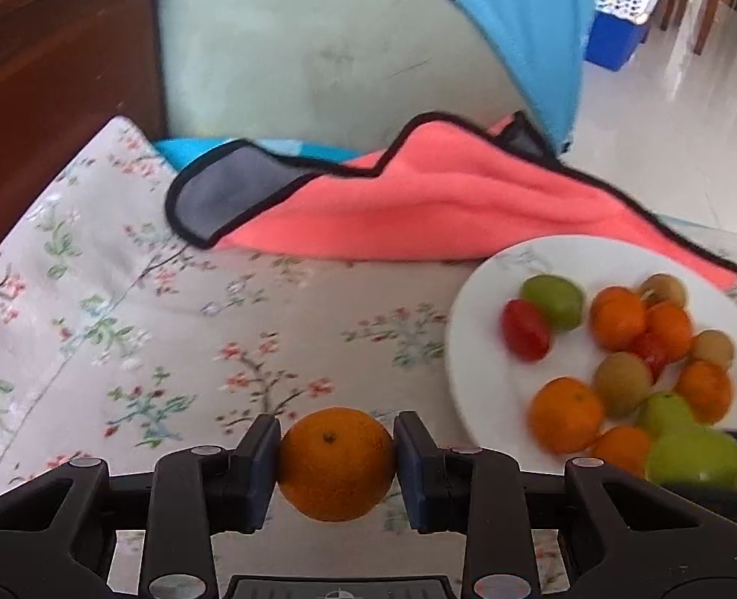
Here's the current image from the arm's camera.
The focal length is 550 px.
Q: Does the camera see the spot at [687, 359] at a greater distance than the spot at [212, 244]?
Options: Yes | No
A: No
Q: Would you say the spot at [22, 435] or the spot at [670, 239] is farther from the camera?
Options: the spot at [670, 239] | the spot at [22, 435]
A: the spot at [670, 239]
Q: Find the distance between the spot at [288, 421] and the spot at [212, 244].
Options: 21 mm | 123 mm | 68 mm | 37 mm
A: 123 mm
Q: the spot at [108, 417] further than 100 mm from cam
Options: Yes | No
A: Yes
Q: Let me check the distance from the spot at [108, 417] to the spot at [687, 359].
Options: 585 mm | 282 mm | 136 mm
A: 282 mm
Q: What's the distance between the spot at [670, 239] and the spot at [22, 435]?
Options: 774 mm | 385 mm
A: 385 mm
